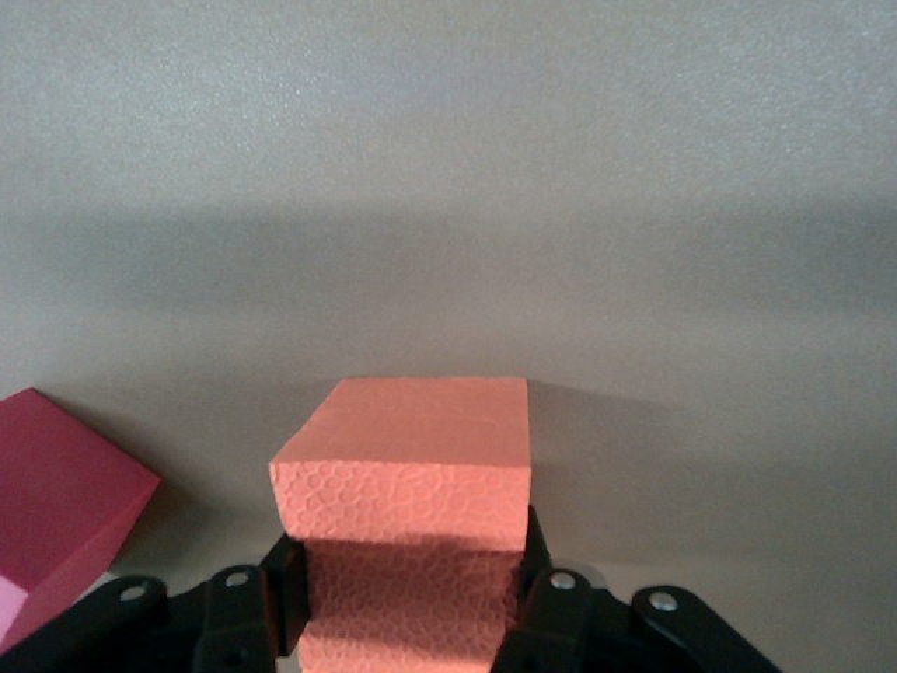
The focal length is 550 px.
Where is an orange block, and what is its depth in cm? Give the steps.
Location: (400, 483)
Endpoints: (283, 525), (526, 525)
Apparent span = 526 - 283 = 243 px
True span: about 5.7 cm
Distance = focal length * true span / apparent span = 550 * 5.7 / 243 = 12.9 cm
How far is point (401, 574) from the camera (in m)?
0.128
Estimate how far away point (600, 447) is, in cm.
17.6
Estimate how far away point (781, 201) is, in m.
0.146
